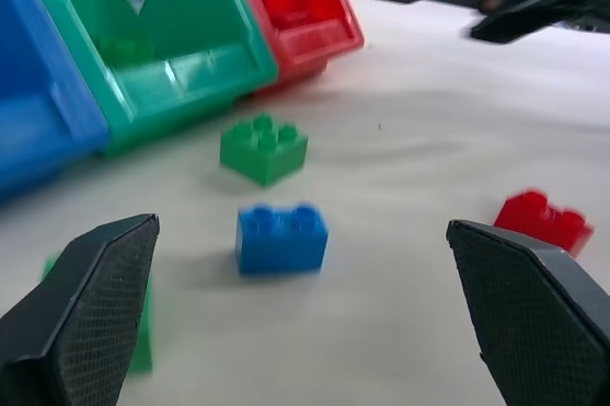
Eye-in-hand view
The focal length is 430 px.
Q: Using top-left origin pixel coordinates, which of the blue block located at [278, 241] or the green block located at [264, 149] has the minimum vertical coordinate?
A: the green block
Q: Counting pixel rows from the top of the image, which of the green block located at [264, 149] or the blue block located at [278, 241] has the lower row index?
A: the green block
